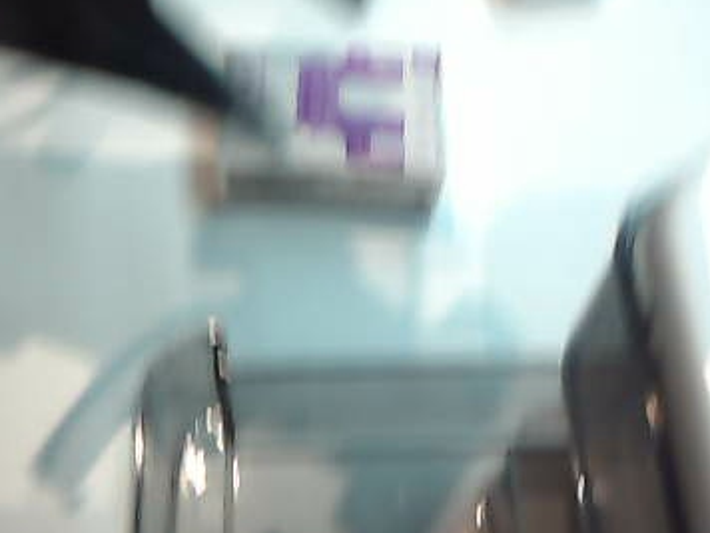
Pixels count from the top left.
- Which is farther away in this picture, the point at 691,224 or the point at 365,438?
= point at 365,438
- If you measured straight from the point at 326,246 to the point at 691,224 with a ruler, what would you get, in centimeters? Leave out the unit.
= 18.3
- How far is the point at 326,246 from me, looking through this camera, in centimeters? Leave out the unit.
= 30.9
